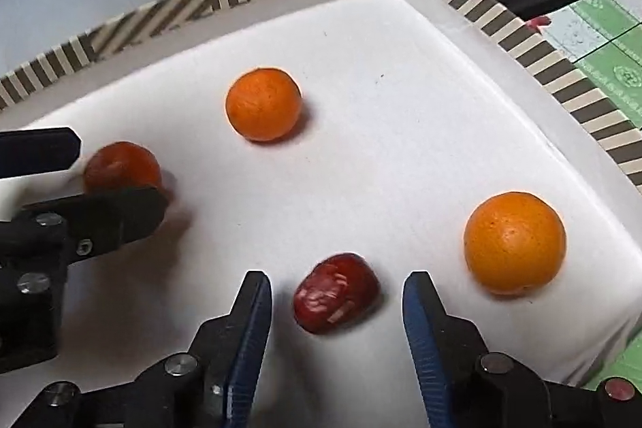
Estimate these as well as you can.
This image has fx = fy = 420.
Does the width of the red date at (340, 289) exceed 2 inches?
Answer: Nope
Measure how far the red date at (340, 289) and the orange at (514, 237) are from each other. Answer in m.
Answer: That's roughly 0.054 metres.
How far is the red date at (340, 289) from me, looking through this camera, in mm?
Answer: The red date at (340, 289) sits about 121 millimetres away.
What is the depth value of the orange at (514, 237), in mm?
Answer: Roughly 115 millimetres from the viewpoint.
